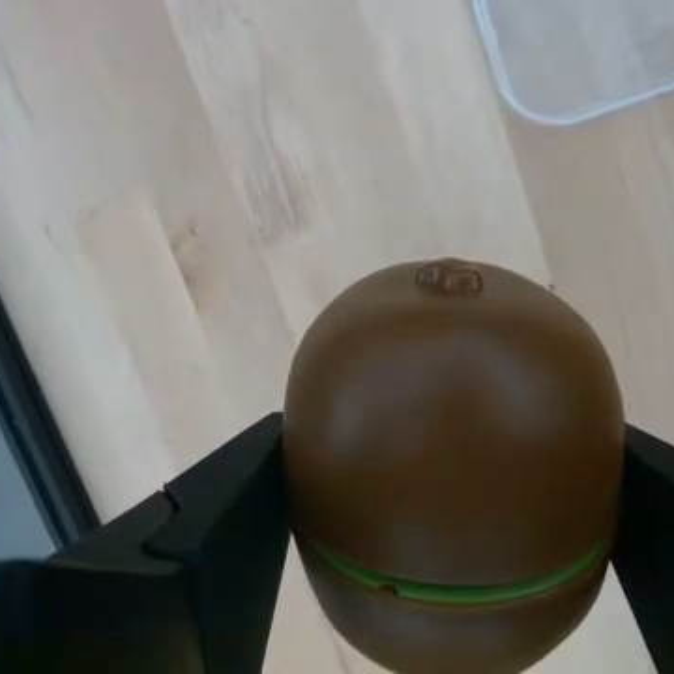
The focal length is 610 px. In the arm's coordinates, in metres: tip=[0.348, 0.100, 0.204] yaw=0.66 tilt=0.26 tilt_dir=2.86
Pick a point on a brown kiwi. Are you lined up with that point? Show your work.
Brown kiwi: pixel (452, 459)
Going straight down, the gripper lands at: (454, 449)
Gap right in the picture ≈ 0.002 m
Gap up in the picture ≈ 0.009 m
Picture right, in the arm's axes = (cos(yaw), sin(yaw)) = (cos(0.66), sin(0.66)) = (0.790, 0.613)
Picture up, in the arm's axes = (-sin(yaw), cos(yaw)) = (-0.613, 0.790)
Move = gap right × picture right + gap up × picture up = 0.002 × (0.790, 0.613) + 0.009 × (-0.613, 0.790) = (-0.004, 0.008) m
New position = tip + move = (0.348, 0.100) + (-0.004, 0.008) = (0.344, 0.108) m
Length of the move = √((-0.004)² + 0.008²) = 0.009 m
Lined up (within 0.02 m)? 0.009 < 0.02, so yes
